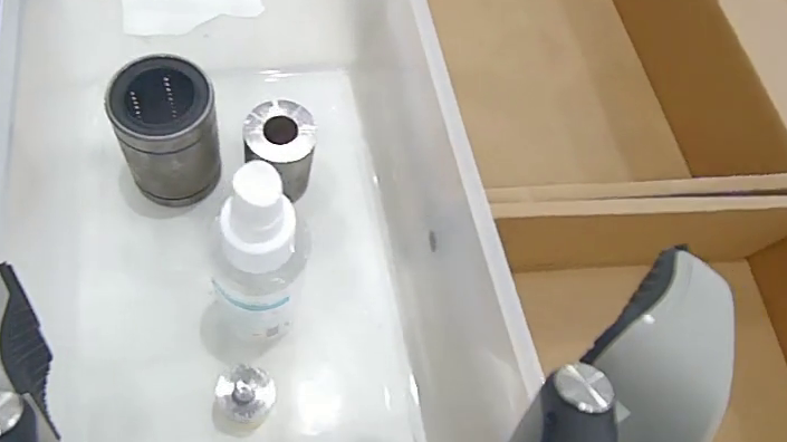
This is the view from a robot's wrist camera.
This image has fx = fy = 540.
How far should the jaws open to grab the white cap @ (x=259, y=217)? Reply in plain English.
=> Edge to edge, the white cap @ (x=259, y=217) spans 1.1 inches.
